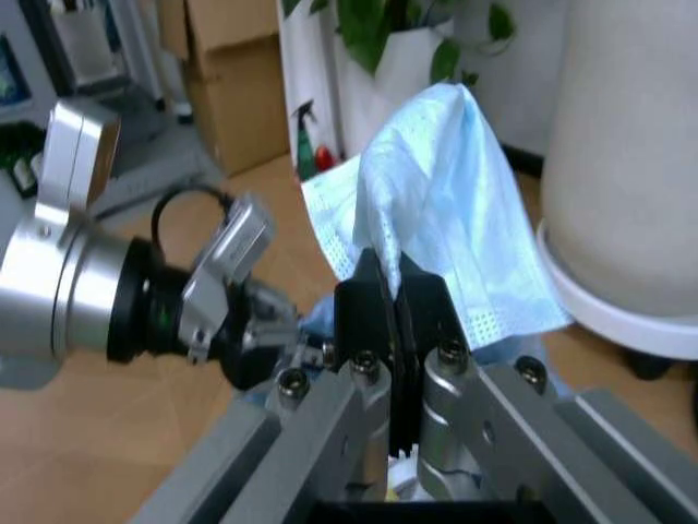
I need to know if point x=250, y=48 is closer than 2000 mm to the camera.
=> Yes.
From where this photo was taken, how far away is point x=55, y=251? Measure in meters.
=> 0.218 m.
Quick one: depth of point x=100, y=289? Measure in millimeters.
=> 229 mm.
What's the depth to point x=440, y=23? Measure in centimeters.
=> 101.5 cm.
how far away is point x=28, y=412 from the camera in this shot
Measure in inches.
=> 32.3 in.
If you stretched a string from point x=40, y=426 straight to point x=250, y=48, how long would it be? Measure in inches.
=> 44.7 in.
